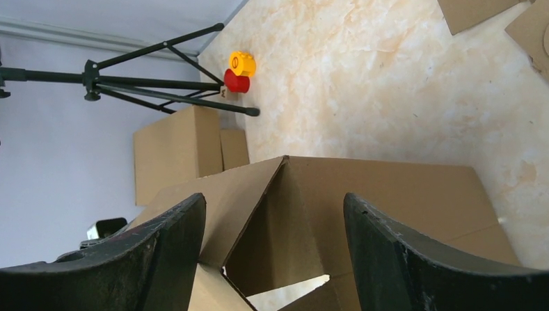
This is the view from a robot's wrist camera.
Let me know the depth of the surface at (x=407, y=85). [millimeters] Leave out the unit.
366
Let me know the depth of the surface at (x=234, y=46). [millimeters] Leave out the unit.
696
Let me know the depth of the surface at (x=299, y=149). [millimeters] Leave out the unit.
530
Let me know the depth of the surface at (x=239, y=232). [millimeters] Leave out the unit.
143
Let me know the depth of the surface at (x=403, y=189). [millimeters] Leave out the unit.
216
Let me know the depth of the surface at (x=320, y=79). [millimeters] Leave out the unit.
483
